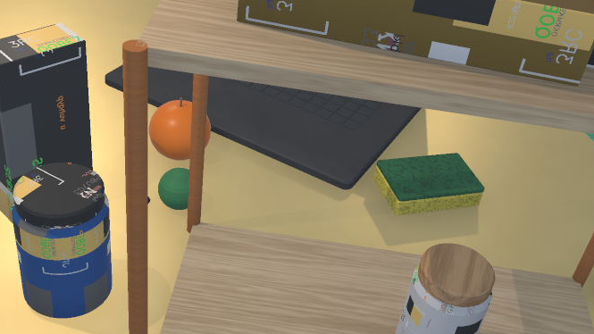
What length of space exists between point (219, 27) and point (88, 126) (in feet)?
1.107

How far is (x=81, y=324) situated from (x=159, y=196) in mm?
163

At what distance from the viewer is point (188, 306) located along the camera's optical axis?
0.650 m

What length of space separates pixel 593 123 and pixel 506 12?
7.3 cm

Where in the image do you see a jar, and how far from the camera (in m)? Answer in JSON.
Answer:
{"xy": [443, 311], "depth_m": 0.566}

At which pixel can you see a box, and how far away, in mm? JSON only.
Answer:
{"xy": [424, 6], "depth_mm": 397}

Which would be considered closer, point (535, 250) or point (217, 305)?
point (217, 305)

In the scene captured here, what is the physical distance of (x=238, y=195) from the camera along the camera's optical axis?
0.795 meters

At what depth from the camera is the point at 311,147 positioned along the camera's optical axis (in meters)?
0.859

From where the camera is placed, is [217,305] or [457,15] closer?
[457,15]

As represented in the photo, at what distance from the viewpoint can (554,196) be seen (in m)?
0.862

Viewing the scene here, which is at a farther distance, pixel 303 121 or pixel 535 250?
pixel 303 121

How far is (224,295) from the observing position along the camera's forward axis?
666mm

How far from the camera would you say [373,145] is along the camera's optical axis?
0.879 m

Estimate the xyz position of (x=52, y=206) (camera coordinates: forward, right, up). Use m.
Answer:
(0.574, -0.187, -0.030)

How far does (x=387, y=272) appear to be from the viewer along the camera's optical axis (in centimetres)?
71.3

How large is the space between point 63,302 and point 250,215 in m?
0.219

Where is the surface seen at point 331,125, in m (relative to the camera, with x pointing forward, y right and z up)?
(0.901, 0.042, 0.050)

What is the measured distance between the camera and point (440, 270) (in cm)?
57.3

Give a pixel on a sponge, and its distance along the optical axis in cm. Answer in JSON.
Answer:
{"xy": [428, 183], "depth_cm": 80.8}
